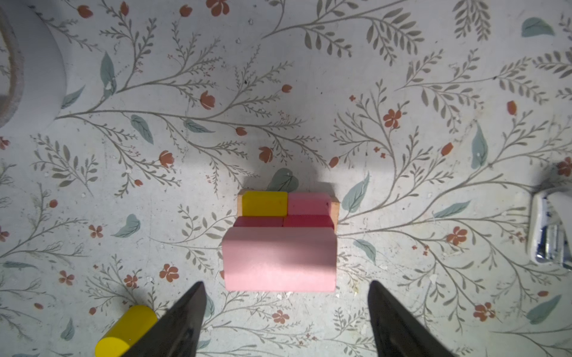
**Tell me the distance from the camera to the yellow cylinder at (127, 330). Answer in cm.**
roughly 16.1 cm

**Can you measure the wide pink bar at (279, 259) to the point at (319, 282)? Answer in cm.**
roughly 2.4 cm

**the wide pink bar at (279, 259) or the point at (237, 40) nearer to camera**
the wide pink bar at (279, 259)

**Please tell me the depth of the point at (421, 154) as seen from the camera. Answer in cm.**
roughly 15.2 cm

